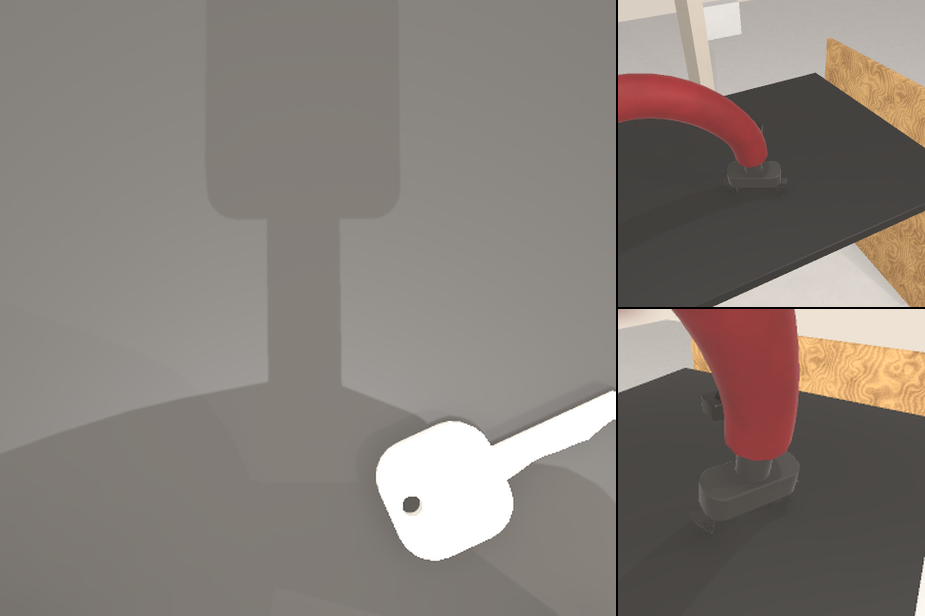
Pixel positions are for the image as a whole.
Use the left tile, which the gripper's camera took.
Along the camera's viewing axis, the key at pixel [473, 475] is 13.1 cm out.
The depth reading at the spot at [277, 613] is 13.2 cm.
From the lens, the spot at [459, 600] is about 13.2 cm away.
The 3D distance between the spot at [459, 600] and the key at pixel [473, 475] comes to 2.5 cm.
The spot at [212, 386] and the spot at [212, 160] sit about 4.6 cm from each other.
